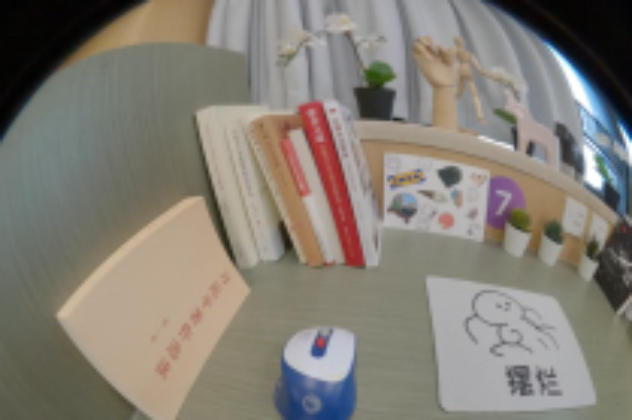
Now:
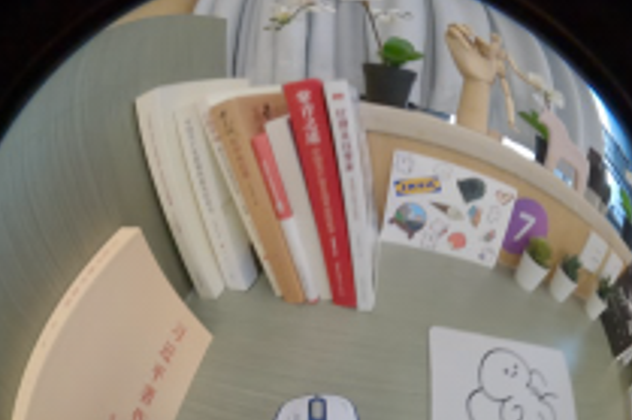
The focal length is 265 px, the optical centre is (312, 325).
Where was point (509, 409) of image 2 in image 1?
[507, 332]
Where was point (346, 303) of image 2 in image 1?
[356, 263]
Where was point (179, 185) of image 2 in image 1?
[228, 175]
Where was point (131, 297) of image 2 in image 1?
[194, 240]
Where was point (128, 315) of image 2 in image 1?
[191, 251]
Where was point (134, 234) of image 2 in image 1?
[198, 200]
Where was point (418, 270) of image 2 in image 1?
[415, 244]
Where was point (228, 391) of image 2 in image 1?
[263, 322]
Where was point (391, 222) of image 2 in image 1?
[389, 210]
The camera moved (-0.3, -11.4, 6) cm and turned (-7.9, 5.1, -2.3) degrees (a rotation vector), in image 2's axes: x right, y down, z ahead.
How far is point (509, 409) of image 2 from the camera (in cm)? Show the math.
Match in image 1: (507, 332)
Lens distortion: too large to triangulate
Depth by eye ≈ 22.1 cm
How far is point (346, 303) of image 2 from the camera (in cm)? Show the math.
Match in image 1: (356, 263)
Lens distortion: small
Corrected for the turn = (356, 263) rotated by (7.9, -5.1, 2.3) degrees = (337, 225)
Shift in y = 225 − 303 = -78 px
Pixels from centre = 225 − 325 = -100 px
Depth = (focal length × move down − pixels from centre × move ahead) / shift = (265 × (-11.4) − (-100) × 6) / (-78) = (-3021 − (-600)) / (-78) = -2421 / (-78) = 31.0 cm
